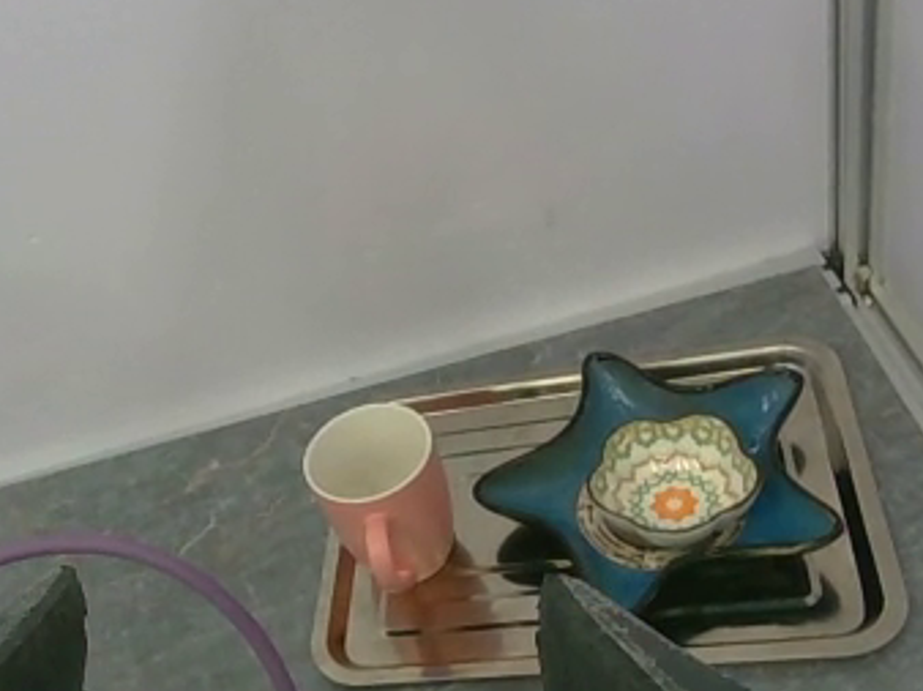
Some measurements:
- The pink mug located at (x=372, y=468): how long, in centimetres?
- ~11.8 centimetres
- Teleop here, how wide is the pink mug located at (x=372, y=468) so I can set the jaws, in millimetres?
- ~76 millimetres
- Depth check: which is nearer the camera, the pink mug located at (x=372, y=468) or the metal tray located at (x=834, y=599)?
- the metal tray
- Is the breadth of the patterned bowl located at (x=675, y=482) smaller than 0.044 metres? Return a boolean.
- false
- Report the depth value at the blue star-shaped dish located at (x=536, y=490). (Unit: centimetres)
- ~68.9 centimetres
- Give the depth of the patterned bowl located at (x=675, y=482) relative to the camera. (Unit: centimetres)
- ~66.3 centimetres
